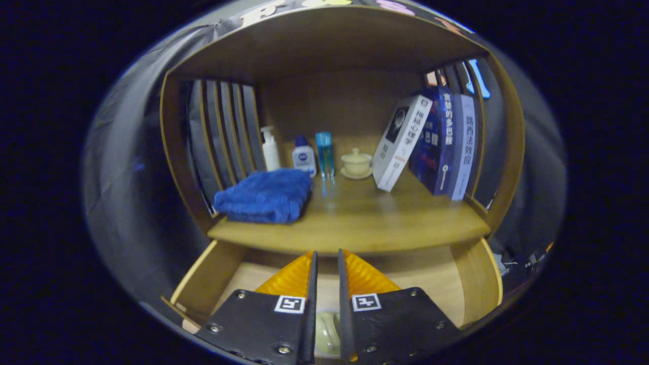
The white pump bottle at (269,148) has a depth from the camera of 434 millimeters.
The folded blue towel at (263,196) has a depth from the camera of 266 millimeters.
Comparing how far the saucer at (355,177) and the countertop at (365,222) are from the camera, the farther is the saucer.
